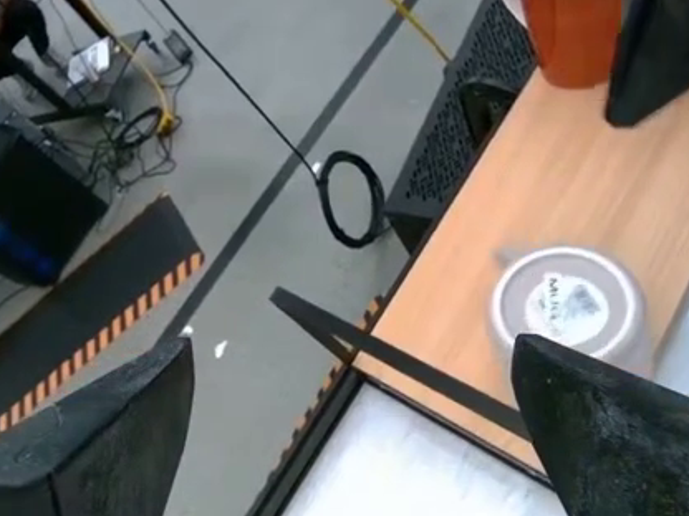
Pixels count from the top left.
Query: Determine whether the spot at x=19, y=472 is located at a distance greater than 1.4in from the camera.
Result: Yes.
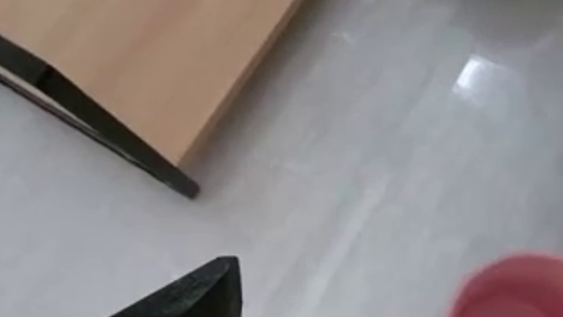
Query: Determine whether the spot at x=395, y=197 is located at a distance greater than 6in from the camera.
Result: Yes.
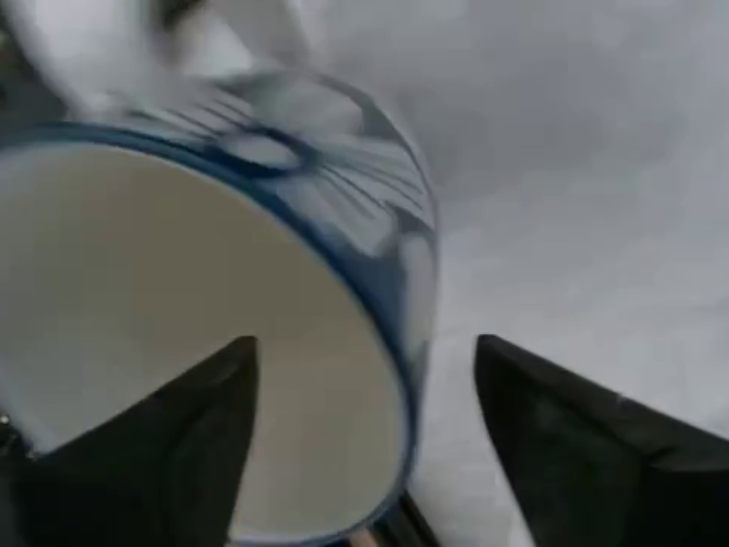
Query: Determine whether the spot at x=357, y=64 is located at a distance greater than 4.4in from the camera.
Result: Yes.
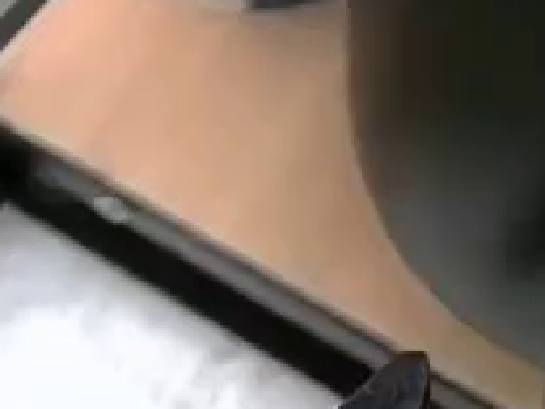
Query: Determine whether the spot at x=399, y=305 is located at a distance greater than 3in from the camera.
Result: Yes.
